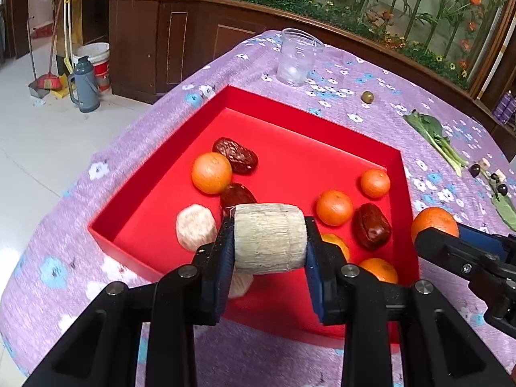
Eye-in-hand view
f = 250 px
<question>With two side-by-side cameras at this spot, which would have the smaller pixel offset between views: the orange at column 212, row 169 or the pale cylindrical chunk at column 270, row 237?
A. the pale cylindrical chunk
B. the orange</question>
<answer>B.</answer>
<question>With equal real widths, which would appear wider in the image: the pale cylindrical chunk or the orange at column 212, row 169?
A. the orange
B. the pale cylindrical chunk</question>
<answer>B.</answer>
